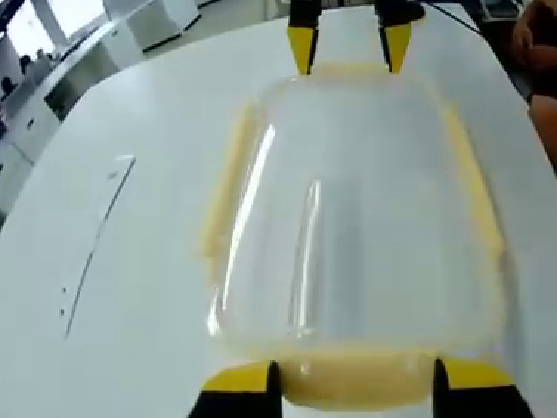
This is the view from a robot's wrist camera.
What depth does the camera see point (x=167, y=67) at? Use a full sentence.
Seen from the camera, point (x=167, y=67) lies at a depth of 65.7 cm.

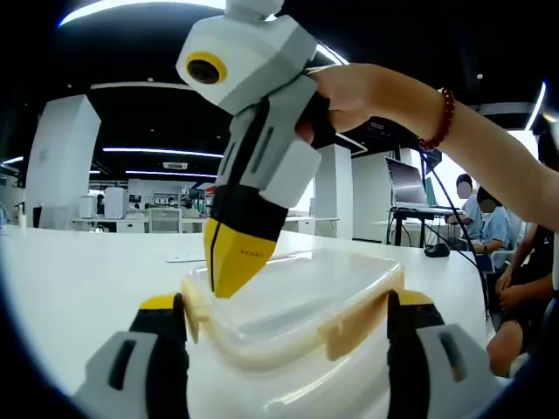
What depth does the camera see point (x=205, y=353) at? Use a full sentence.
Seen from the camera, point (x=205, y=353) lies at a depth of 11.5 cm.

